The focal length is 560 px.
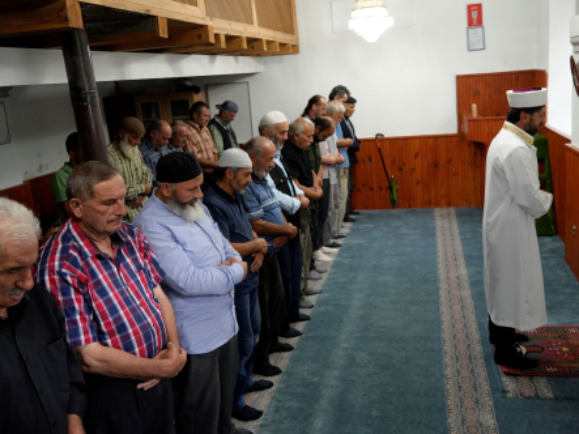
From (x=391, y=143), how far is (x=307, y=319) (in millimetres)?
4451

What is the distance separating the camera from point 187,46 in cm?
566

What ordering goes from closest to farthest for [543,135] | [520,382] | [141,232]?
[141,232], [520,382], [543,135]

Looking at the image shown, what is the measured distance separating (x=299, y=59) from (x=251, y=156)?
16.8ft

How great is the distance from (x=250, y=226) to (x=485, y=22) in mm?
5917

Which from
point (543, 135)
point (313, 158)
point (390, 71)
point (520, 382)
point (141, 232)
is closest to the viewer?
point (141, 232)

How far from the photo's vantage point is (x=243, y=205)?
3.79 metres

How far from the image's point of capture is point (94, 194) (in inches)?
84.5

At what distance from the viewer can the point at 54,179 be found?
4.57 metres

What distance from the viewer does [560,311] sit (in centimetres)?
429

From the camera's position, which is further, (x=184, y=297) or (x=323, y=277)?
(x=323, y=277)

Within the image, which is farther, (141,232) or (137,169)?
(137,169)

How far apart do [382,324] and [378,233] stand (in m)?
2.87

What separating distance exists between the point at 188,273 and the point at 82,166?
0.67 m

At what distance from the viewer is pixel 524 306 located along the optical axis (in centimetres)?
348

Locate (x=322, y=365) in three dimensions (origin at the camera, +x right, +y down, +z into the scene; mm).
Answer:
(228, 1019, 3894)

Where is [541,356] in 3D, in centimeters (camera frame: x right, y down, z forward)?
(167, 92, 363)

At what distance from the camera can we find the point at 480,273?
5.29 m

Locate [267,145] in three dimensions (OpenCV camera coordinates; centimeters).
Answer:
(-15, -48, 380)

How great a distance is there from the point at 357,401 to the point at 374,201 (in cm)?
554

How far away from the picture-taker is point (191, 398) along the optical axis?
8.82 feet

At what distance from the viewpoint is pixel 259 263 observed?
342 centimetres

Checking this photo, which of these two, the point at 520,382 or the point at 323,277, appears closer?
the point at 520,382
